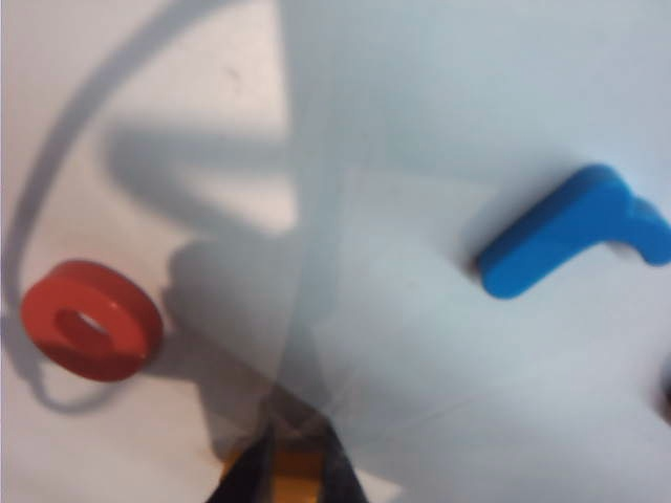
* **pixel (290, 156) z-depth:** 2.8 in
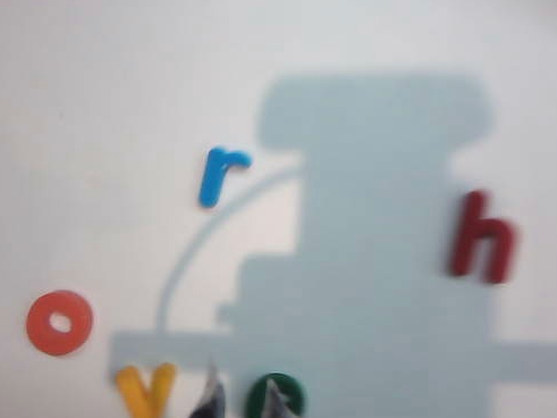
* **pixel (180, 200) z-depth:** 8.0 in
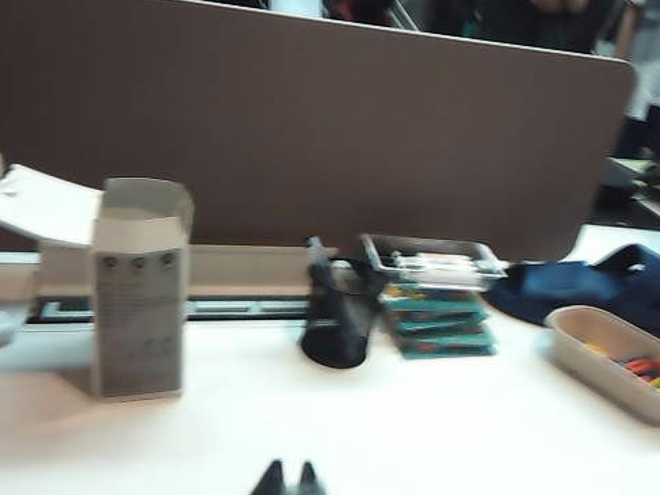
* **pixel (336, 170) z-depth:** 32.3 in
